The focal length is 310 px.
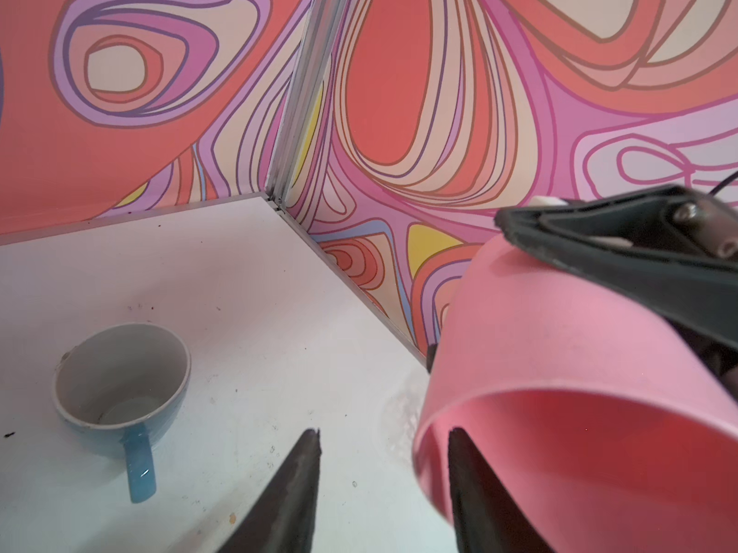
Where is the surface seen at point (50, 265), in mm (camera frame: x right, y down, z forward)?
(-368, -12, 379)

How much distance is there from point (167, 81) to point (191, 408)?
38.5 centimetres

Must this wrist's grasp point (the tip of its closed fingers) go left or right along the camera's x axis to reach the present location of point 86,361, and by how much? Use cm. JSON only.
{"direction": "left", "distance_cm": 22.2}

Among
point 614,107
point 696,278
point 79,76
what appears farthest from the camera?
point 79,76

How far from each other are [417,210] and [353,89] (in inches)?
8.46

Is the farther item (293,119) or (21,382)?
(293,119)

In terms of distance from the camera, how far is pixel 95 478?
280 mm

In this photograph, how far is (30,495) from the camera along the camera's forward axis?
260 millimetres

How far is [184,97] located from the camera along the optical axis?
44.4 centimetres

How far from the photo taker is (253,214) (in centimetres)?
58.2

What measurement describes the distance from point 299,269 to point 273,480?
0.480 metres

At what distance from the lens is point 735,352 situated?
80 mm

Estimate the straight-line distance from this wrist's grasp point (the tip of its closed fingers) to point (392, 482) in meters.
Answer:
0.338

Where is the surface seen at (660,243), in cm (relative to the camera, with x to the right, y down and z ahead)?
(10.9, -1.2, 11.0)

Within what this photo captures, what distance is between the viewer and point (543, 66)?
1.143 feet

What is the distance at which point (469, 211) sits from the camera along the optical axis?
0.454 meters

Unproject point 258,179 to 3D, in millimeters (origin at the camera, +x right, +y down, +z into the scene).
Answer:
(-223, -187, 643)

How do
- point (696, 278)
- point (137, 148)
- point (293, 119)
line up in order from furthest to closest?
point (293, 119) → point (137, 148) → point (696, 278)

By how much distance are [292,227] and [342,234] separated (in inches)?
3.92

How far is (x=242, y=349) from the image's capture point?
1.339ft

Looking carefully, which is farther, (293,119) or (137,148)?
(293,119)

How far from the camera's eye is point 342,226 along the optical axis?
62.0 centimetres

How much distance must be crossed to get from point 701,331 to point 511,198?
368 millimetres

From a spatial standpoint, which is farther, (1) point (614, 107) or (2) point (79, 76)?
(2) point (79, 76)

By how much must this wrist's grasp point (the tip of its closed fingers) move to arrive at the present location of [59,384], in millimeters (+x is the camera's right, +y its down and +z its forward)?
(-218, 21, 133)

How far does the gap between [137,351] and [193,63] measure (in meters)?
0.360

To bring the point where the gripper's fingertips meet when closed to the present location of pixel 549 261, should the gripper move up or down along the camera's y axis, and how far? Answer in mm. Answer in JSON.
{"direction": "up", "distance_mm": 54}
